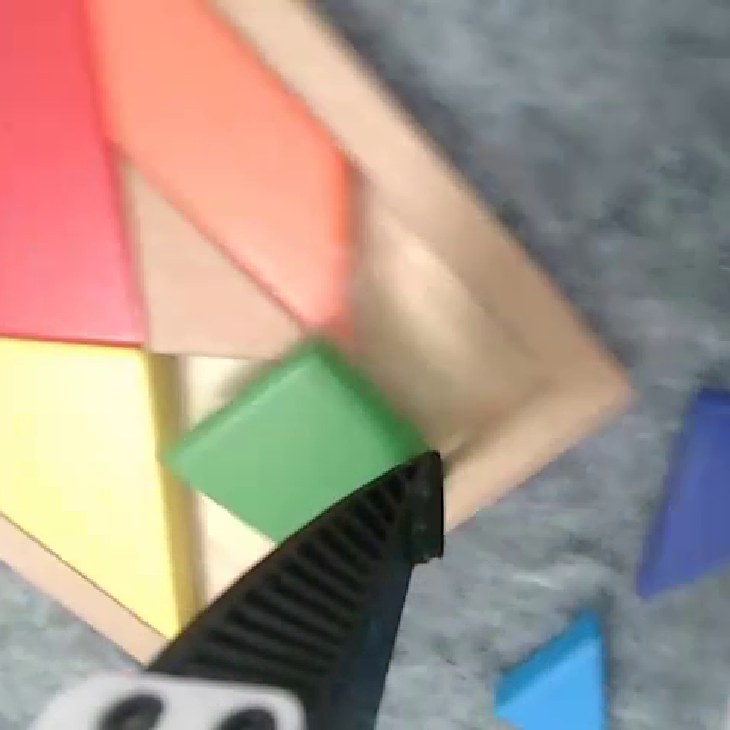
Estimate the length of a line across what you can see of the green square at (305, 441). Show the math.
Physical size ≈ 3.6 cm
Endpoints: (225, 510), (372, 386)
Apparent size = √((372 − 225)² + (510 − 386)²) = 192 px
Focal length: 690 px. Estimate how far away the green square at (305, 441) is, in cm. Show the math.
Depth = focal length × physical size / apparent size = 690 × 3.6 / 192 = 12.9 cm
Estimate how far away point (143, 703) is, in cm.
7.2
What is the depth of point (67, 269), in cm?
11.2
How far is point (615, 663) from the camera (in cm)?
15.8
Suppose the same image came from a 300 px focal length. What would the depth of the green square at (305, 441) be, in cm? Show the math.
Depth = focal length × physical size / apparent size = 300 × 3.6 / 192 = 5.6 cm
